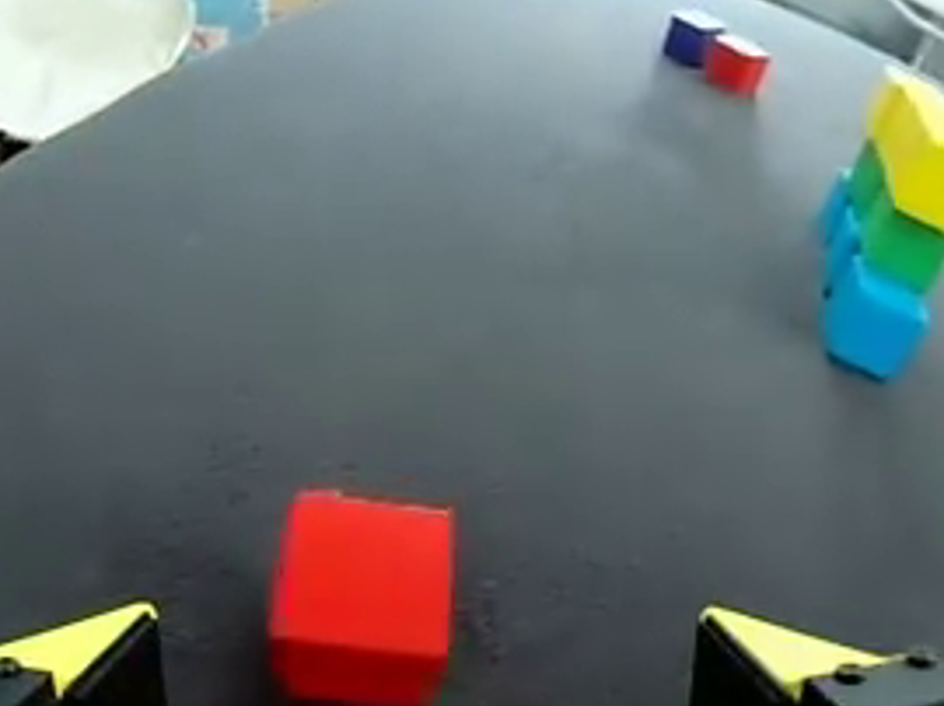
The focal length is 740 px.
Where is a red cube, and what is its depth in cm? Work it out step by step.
Location: (365, 578)
Edges: (273, 588), (450, 615)
Apparent span = sqrt((450 - 273)**2 + (615 - 588)**2) = 179 px
Physical span ~ 3.1 cm
Depth = focal length * physical span / apparent span = 740 * 3.1 / 179 = 12.8 cm
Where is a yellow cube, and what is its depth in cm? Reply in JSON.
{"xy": [938, 169], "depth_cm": 19.8}
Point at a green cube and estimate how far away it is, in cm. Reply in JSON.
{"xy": [900, 246], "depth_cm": 22.6}
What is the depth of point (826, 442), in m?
0.214
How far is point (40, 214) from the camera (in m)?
0.233
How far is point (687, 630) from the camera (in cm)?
15.8
